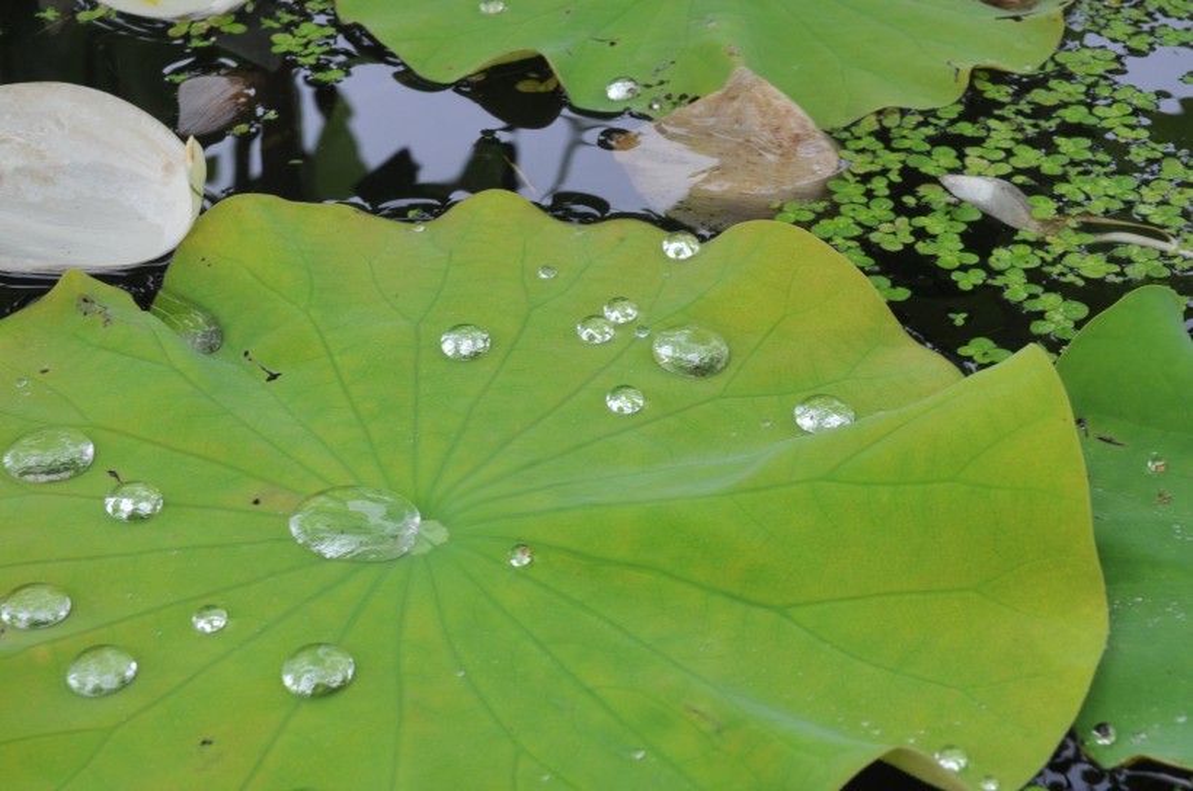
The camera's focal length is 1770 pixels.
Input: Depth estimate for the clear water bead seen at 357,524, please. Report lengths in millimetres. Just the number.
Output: 386
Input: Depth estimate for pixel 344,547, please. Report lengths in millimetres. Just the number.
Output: 382
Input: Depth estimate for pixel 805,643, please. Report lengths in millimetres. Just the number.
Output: 364
